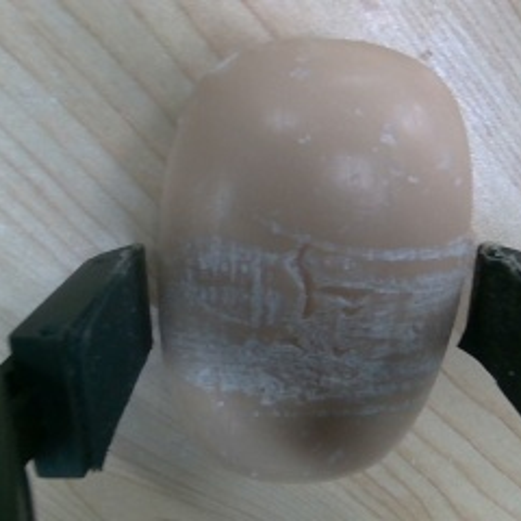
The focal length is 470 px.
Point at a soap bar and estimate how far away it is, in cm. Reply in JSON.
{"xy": [313, 250], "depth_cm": 7.0}
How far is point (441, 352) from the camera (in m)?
0.084
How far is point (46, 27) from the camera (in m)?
0.087
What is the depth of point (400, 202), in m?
0.070
